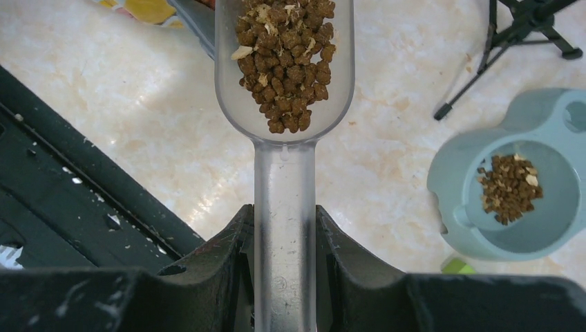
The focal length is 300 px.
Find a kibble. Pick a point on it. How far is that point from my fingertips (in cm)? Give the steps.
Where the fingertips would meet: at (285, 209), depth ≈ 14.9 cm
Kibble: at (283, 34), depth ≈ 11.3 cm
Ahead = object depth − fingertip depth = 11.3 − 14.9 = -3.6 cm
Right of the fingertips ≈ 0.0 cm
Down from the fingertips ≈ -7.1 cm
Total distance = √(ahead² + right² + down²) = √((-3.6)² + 0.0² + (-7.1)²) = 8.0 cm
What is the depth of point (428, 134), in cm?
36.2
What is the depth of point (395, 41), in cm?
35.9
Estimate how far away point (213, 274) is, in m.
0.063
